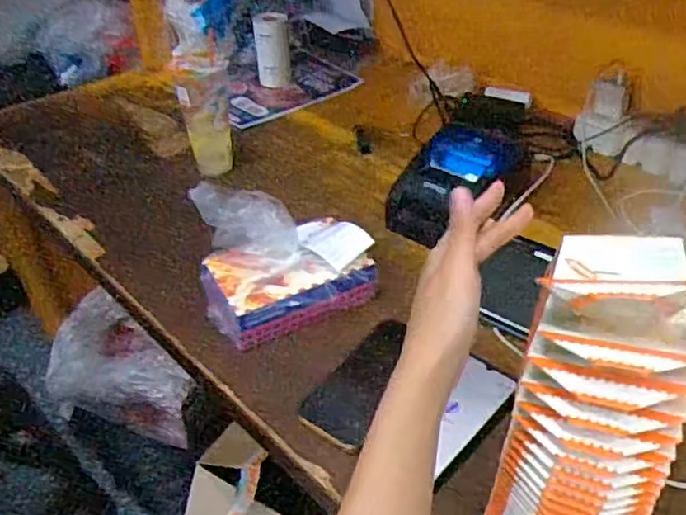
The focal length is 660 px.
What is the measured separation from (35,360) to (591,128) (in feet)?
3.932

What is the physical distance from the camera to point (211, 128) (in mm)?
1002

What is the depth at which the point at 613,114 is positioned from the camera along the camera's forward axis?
0.998 meters

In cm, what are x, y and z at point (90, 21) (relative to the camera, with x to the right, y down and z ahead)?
(-66.3, -62.0, 172.2)

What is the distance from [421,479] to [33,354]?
1.247m

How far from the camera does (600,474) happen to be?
43.9 centimetres

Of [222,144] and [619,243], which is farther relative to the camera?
[222,144]

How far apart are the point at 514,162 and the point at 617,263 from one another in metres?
0.389

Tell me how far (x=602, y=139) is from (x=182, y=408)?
0.949 meters

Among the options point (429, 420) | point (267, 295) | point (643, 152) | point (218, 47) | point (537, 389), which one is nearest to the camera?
point (429, 420)

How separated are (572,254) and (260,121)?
752 millimetres

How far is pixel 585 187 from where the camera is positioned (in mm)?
918

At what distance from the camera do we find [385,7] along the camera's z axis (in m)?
1.279

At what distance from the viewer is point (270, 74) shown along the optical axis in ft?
4.199

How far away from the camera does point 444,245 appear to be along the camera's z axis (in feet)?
1.381

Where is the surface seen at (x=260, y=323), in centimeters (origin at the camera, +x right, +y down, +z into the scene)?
(-9.0, 7.2, 71.7)

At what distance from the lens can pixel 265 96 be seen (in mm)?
1295

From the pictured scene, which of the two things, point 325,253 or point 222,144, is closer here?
point 325,253

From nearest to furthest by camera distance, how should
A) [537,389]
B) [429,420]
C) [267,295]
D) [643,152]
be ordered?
1. [429,420]
2. [537,389]
3. [267,295]
4. [643,152]

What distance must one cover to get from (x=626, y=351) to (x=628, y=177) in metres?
0.652

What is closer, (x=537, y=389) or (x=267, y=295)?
(x=537, y=389)

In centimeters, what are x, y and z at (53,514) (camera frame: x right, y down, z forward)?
(-55.8, 49.5, 126.5)

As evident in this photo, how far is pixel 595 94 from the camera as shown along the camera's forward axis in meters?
1.002
